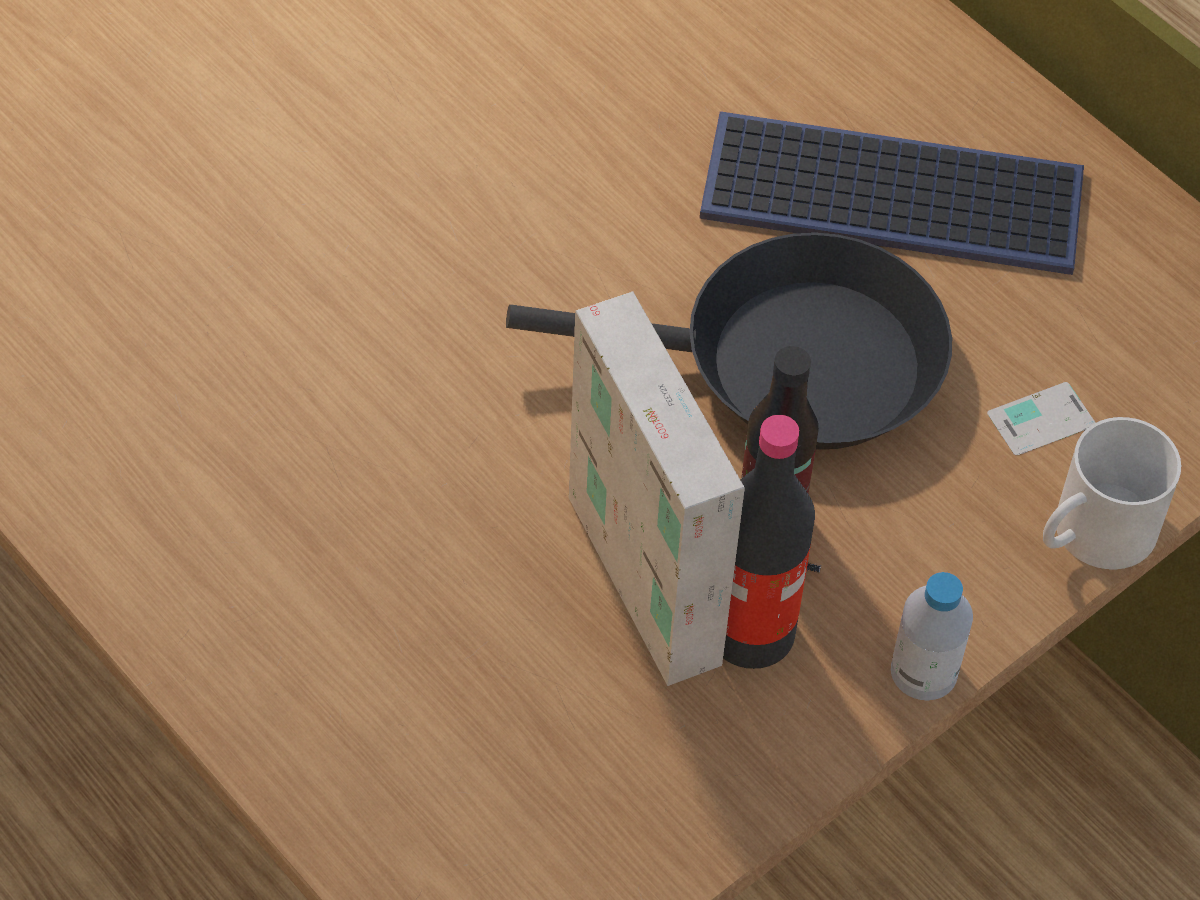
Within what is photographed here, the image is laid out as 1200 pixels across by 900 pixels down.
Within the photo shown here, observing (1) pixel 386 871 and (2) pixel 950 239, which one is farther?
(2) pixel 950 239

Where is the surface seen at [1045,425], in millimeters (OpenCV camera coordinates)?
(406, -22, 2561)

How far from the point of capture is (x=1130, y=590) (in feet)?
10.690

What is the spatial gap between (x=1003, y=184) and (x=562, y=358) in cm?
47.0

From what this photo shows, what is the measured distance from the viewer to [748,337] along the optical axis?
2.605m

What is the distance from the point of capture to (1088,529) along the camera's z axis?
2440 millimetres

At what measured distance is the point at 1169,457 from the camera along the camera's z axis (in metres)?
2.437

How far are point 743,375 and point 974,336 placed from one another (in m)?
0.224

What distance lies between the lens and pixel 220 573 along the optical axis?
2446 millimetres

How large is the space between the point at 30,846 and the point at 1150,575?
4.339 ft

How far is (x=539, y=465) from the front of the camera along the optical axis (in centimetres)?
252.1

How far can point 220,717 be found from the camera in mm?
2365

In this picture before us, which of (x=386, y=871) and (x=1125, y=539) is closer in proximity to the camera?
(x=386, y=871)

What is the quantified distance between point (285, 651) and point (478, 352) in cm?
35.9

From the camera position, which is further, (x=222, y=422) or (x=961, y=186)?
(x=961, y=186)

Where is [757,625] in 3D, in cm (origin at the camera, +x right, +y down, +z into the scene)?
(13.2, 14.7, 234.8)

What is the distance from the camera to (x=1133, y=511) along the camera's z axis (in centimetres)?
239.9
